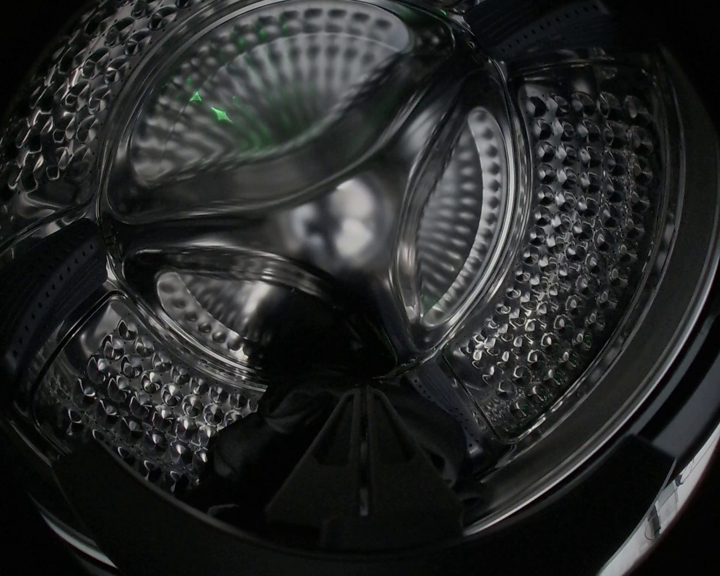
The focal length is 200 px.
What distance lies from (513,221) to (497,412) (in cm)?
26.3

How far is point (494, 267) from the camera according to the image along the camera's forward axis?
0.27 meters

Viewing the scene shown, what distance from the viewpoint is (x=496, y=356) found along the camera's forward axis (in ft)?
0.75

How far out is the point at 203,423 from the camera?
154 millimetres

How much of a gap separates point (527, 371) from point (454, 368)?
0.11m

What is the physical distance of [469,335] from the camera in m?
0.28

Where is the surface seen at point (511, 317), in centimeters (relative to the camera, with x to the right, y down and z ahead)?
(21.4, 4.2, 23.1)

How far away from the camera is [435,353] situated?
0.31m

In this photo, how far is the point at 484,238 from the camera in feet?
0.91

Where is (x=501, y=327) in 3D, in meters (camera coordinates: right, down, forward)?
(0.203, 0.058, 0.238)

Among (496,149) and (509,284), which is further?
(509,284)

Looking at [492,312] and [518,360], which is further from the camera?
[492,312]

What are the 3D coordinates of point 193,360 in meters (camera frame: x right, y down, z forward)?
(-0.213, 0.095, 0.195)

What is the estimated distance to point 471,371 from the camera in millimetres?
250

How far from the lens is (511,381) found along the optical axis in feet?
0.64

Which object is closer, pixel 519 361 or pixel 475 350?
pixel 519 361

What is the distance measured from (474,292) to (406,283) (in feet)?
0.55

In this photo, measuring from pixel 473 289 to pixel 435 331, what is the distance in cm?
9.4

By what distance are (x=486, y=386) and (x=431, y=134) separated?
0.987ft

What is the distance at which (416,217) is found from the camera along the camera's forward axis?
16.5 cm

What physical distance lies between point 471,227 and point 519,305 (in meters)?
0.13
